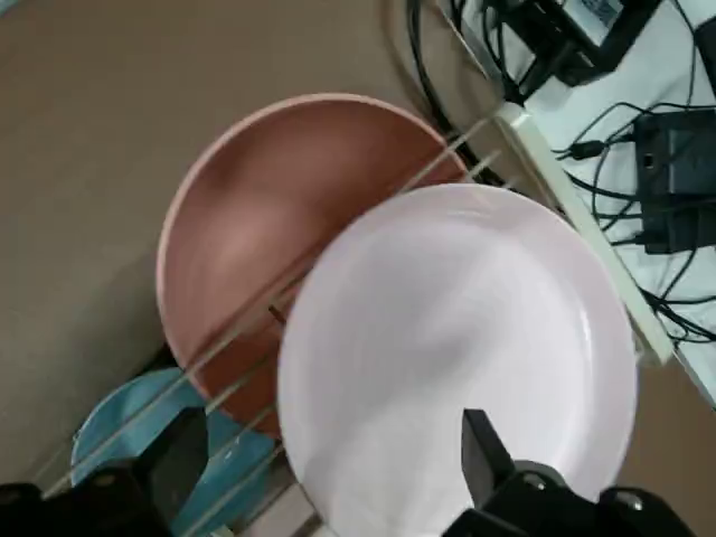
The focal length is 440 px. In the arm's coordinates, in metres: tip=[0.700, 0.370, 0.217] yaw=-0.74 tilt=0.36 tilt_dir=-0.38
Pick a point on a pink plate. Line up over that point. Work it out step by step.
Pink plate: at (459, 358)
Going straight down, the gripper lands at: (313, 388)
Error right in the picture ≈ 0.075 m
Error up in the picture ≈ 0.008 m
Picture right, in the arm's axes = (cos(yaw), sin(yaw)) = (cos(-0.74), sin(-0.74)) = (0.738, -0.674)
Picture up, in the arm's axes = (-sin(yaw), cos(yaw)) = (0.674, 0.738)
Move = error right × picture right + error up × picture up = 0.075 × (0.738, -0.674) + 0.008 × (0.674, 0.738) = (0.061, -0.045) m
New position = tip + move = (0.700, 0.370) + (0.061, -0.045) = (0.761, 0.325) m
Distance to move = √(0.061² + (-0.045)²) = 0.076 m
Already lined up (within 0.02 m)? 0.076 ≥ 0.02, so no
